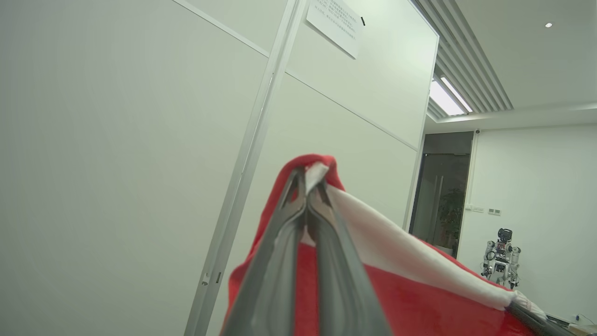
[INFO] deeper object, point column 303, row 67 vs point column 190, row 42: point column 303, row 67
[INFO] point column 61, row 213 depth value (cm): 48.7
[INFO] dist point column 153, row 105 to point column 61, row 213 (cm): 32.7
[INFO] point column 129, row 201 z distance from camera (cm): 56.3
[INFO] point column 153, row 105 distance from lens (cm): 58.4
[INFO] point column 418, row 51 depth estimate (cm): 129.1
